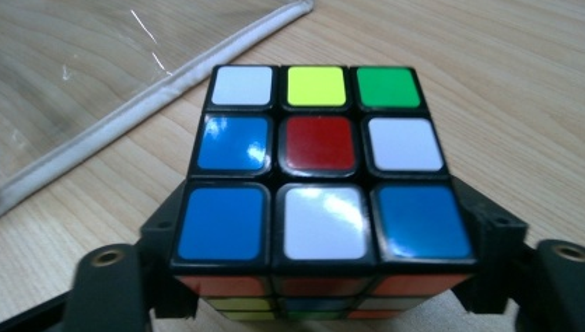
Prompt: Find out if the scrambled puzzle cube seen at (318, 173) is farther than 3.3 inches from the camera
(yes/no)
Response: No

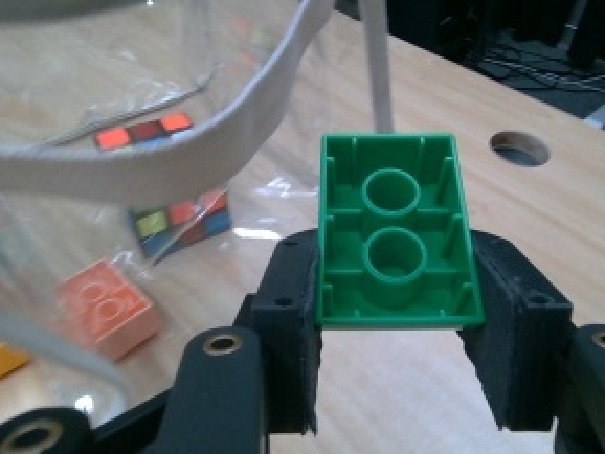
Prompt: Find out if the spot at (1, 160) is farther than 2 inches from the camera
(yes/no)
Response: Yes

